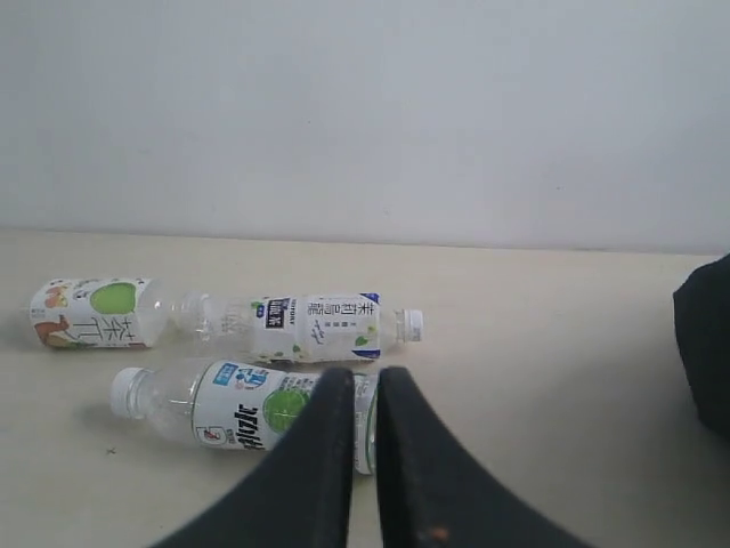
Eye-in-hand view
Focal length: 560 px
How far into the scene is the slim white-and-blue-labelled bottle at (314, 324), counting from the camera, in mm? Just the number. 517
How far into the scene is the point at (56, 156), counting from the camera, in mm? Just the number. 795
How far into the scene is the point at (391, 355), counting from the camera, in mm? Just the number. 547
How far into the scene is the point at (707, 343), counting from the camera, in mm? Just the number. 376
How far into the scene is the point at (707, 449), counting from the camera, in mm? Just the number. 429
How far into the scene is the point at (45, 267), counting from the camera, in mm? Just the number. 750
